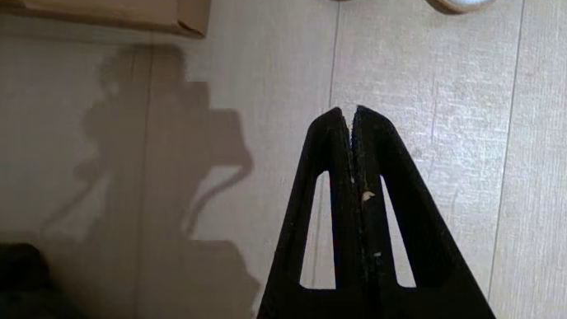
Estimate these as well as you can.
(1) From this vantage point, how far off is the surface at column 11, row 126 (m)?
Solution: Looking through the camera, the surface at column 11, row 126 is about 0.624 m away.
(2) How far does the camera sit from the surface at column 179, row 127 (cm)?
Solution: The z-distance from the camera to the surface at column 179, row 127 is 61.3 cm.
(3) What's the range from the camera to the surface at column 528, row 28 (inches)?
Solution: In camera coordinates, the surface at column 528, row 28 has a depth of 22.6 in.
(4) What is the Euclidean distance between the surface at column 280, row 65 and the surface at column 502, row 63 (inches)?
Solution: In the real scene, the surface at column 280, row 65 and the surface at column 502, row 63 are separated by 9.8 in, point to point.
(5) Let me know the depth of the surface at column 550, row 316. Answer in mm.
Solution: Measured from the camera, the surface at column 550, row 316 is 609 mm away.
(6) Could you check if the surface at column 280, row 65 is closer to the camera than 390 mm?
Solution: no
